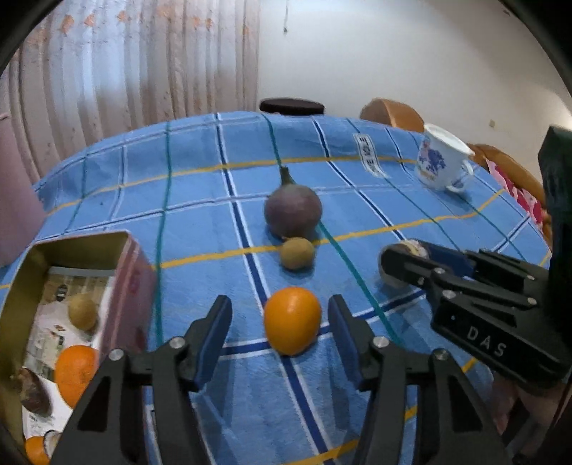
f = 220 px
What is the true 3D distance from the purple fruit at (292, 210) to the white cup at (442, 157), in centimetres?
28.9 cm
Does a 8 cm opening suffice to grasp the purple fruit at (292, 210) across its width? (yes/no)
yes
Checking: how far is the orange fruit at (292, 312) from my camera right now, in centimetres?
11.2 cm
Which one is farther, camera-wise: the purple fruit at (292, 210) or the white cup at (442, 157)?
the white cup
